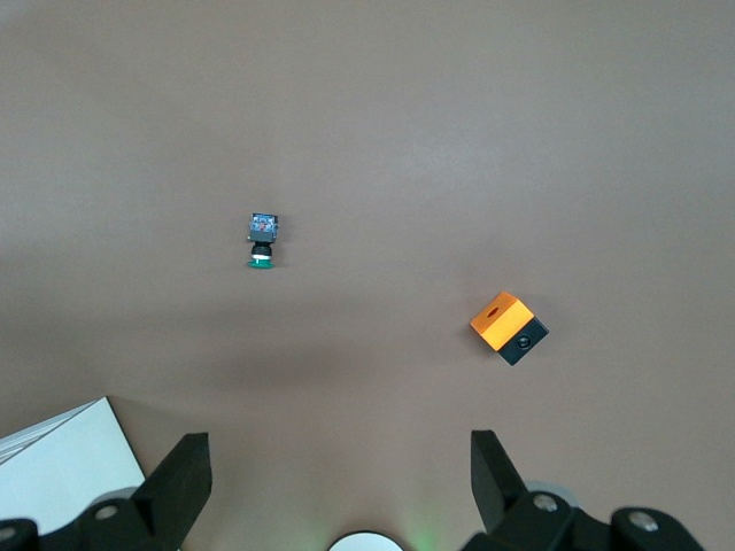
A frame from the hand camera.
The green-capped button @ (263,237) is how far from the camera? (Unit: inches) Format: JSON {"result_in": 25.4}
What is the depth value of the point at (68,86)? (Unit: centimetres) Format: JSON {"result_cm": 64.3}
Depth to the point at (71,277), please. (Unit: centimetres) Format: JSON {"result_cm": 68.1}
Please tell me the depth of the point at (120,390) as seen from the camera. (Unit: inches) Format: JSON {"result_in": 27.7}
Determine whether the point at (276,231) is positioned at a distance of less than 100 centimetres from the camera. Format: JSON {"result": true}
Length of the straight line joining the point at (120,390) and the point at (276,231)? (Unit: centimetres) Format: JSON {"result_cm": 36.6}
